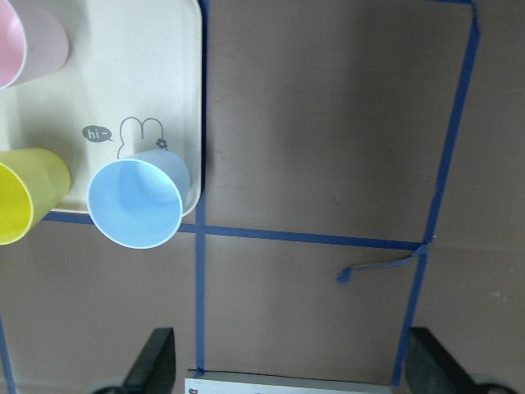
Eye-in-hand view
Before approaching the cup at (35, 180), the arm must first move 0.20 m left and 0.05 m up.
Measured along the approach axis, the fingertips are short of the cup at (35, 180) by 0.16 m.
